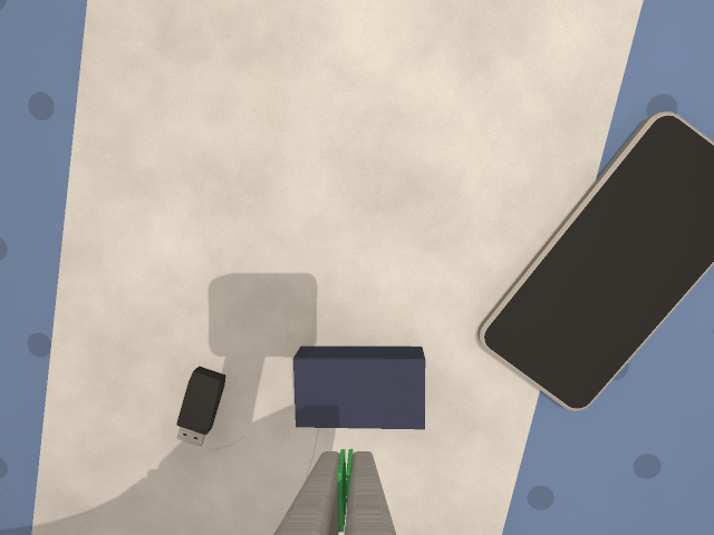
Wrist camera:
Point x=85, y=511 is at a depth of 27.0 centimeters.
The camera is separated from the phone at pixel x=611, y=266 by 22.4 centimeters.
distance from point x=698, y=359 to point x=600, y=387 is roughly 5.5 centimeters
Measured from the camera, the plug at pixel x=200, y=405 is 24.7 centimeters away.
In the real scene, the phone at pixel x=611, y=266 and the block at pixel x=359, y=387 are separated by 13.6 centimeters, point to point.
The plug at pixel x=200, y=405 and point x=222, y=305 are 5.4 centimeters apart.
